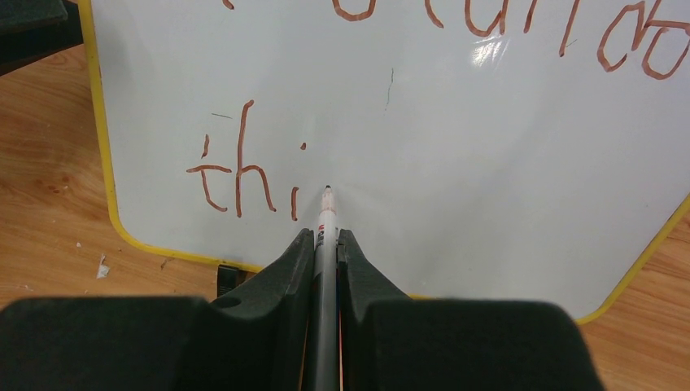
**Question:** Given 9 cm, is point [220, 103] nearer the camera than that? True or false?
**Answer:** false

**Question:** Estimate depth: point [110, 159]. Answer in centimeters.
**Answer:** 20.6 cm

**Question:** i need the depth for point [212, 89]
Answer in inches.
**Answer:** 7.2 in

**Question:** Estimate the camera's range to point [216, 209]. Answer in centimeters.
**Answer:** 22.0 cm

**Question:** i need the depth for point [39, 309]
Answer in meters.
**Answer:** 0.034 m

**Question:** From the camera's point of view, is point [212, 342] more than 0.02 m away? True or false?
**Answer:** true

